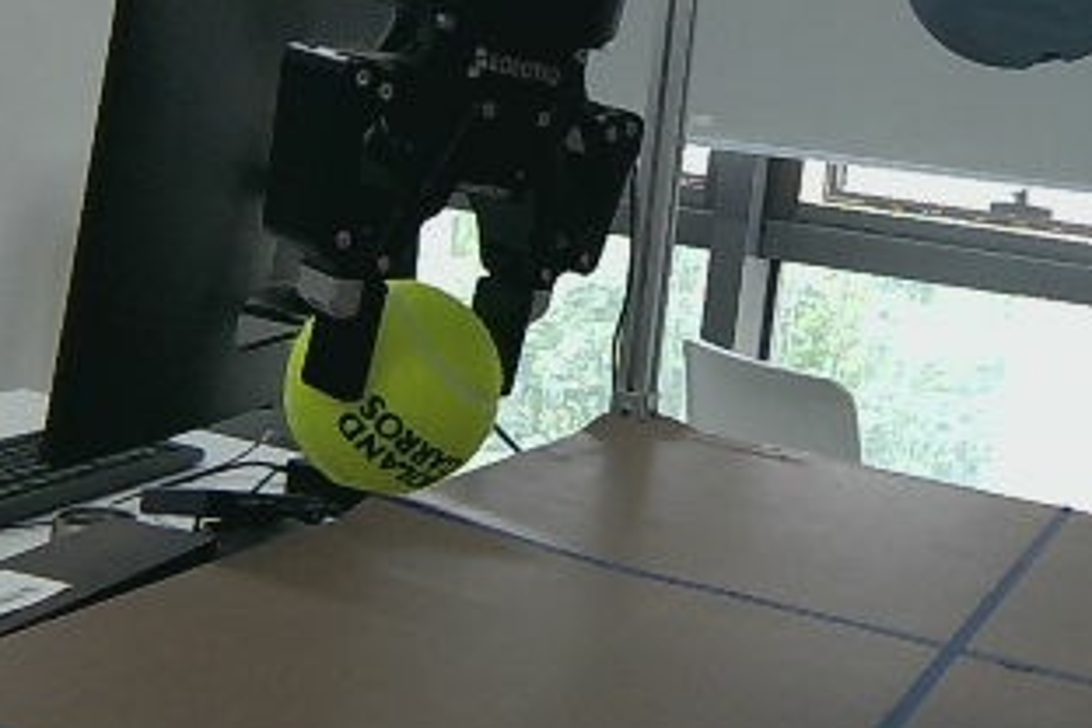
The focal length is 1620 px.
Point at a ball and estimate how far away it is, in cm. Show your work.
Position in the image: (418, 425)
Edges: (295, 441), (492, 342)
Size in the image = √((492 - 295)² + (441 - 342)²) = 220 px
True size ≈ 7.0 cm
Depth = focal length × true size / size in the image = 1620 × 7.0 / 220 = 51.5 cm
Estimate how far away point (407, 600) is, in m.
0.912
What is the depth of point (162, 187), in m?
1.029
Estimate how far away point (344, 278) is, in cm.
48.2
